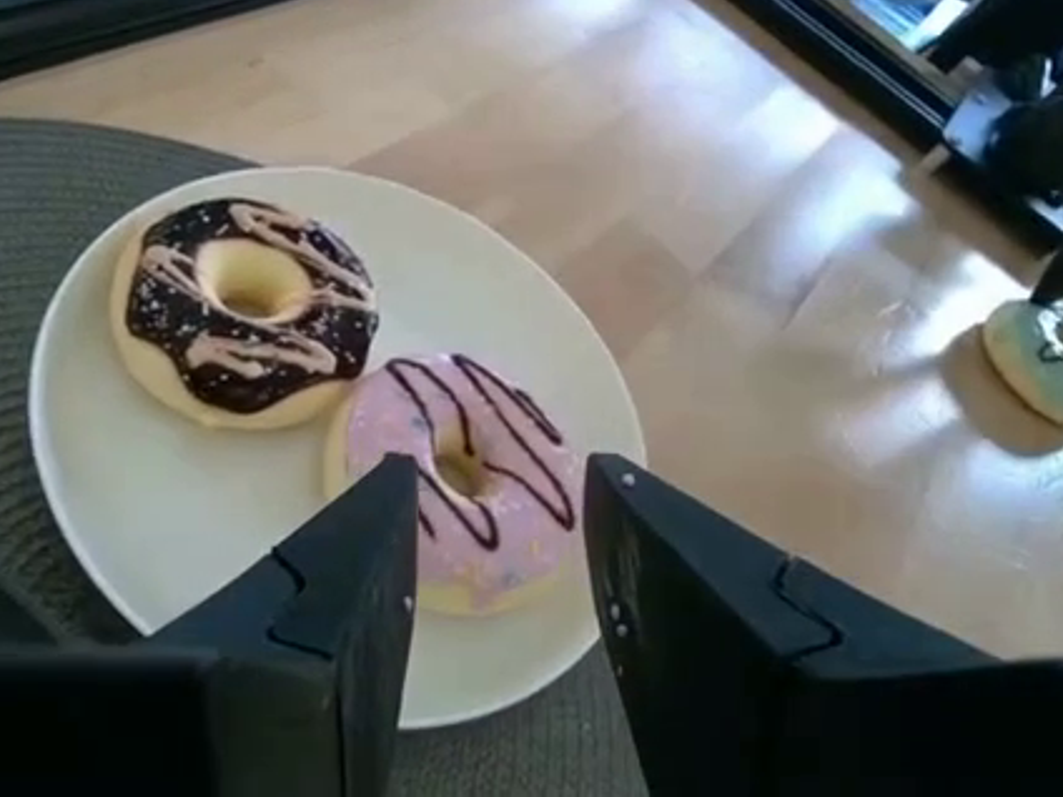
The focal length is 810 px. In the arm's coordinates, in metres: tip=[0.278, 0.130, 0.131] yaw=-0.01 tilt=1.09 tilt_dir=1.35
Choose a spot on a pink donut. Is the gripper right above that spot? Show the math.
Pink donut: at (470, 484)
Spot straight below the gripper: (266, 745)
Gap right in the picture ≈ 0.045 m
Gap up in the picture ≈ 0.071 m
Picture right, in the arm's axes = (cos(yaw), sin(yaw)) = (cos(-0.01), sin(-0.01)) = (1.000, -0.010)
Picture up, in the arm's axes = (-sin(yaw), cos(yaw)) = (0.010, 1.000)
Move = gap right × picture right + gap up × picture up = 0.045 × (1.000, -0.010) + 0.071 × (0.010, 1.000) = (0.046, 0.071) m
Goal = tip + move = (0.278, 0.130) + (0.046, 0.071) = (0.324, 0.201) m
Distance to move = √(0.046² + 0.071²) = 0.085 m
Lined up (within 0.02 m)? 0.085 ≥ 0.02, so no
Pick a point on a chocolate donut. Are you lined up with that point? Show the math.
Chocolate donut: at (246, 309)
Spot straight below the gripper: (266, 745)
Gap right in the picture ≈ -0.029 m
Gap up in the picture ≈ 0.116 m
Picture right, in the arm's axes = (cos(yaw), sin(yaw)) = (cos(-0.01), sin(-0.01)) = (1.000, -0.010)
Picture up, in the arm's axes = (-sin(yaw), cos(yaw)) = (0.010, 1.000)
Move = gap right × picture right + gap up × picture up = -0.029 × (1.000, -0.010) + 0.116 × (0.010, 1.000) = (-0.028, 0.116) m
Goal = tip + move = (0.278, 0.130) + (-0.028, 0.116) = (0.250, 0.246) m
Distance to move = √((-0.028)² + 0.116²) = 0.119 m
Lined up (within 0.02 m)? 0.119 ≥ 0.02, so no
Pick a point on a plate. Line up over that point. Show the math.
Plate: at (96, 497)
Spot straight below the gripper: (266, 745)
Gap right in the picture ≈ -0.055 m
Gap up in the picture ≈ 0.049 m
Picture right, in the arm's axes = (cos(yaw), sin(yaw)) = (cos(-0.01), sin(-0.01)) = (1.000, -0.010)
Picture up, in the arm's axes = (-sin(yaw), cos(yaw)) = (0.010, 1.000)
Move = gap right × picture right + gap up × picture up = -0.055 × (1.000, -0.010) + 0.049 × (0.010, 1.000) = (-0.055, 0.050) m
Goal = tip + move = (0.278, 0.130) + (-0.055, 0.050) = (0.223, 0.180) m
Distance to move = √((-0.055)² + 0.050²) = 0.074 m
Lined up before the move (within 0.02 m)? 0.074 ≥ 0.02, so no
